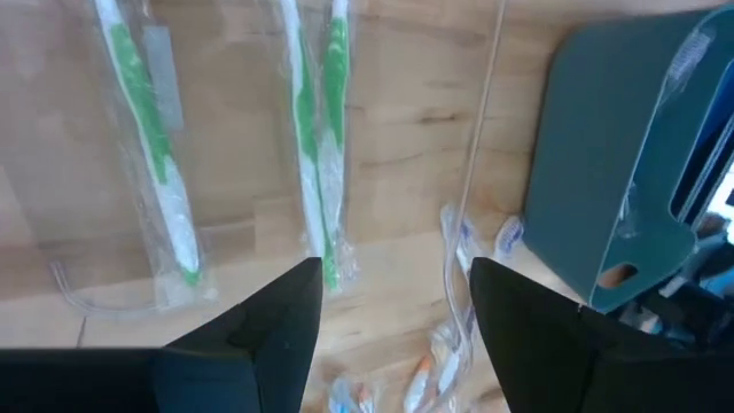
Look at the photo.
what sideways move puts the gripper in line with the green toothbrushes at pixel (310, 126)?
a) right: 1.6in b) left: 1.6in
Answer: b) left: 1.6in
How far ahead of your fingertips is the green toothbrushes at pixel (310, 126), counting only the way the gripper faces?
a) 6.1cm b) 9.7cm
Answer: b) 9.7cm
